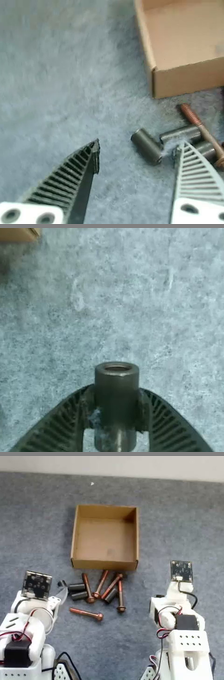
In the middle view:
the surface at x=202, y=340 z-depth (m)	0.151
the surface at x=174, y=336 z distance from camera (m)	0.153
the dark cylindrical metal sleeve at x=117, y=378 camera distance (m)	0.109
the dark cylindrical metal sleeve at x=117, y=378–the surface at x=180, y=308 distance (m)	0.067
the surface at x=180, y=308 distance to camera (m)	0.154
depth to the surface at x=199, y=247 (m)	0.155
